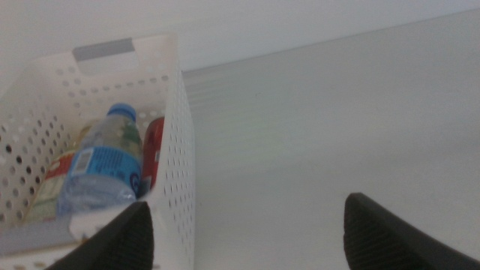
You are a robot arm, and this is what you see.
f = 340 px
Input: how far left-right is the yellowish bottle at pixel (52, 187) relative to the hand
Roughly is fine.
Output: Left by 184 millimetres
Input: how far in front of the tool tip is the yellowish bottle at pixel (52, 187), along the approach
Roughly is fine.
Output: 190 millimetres
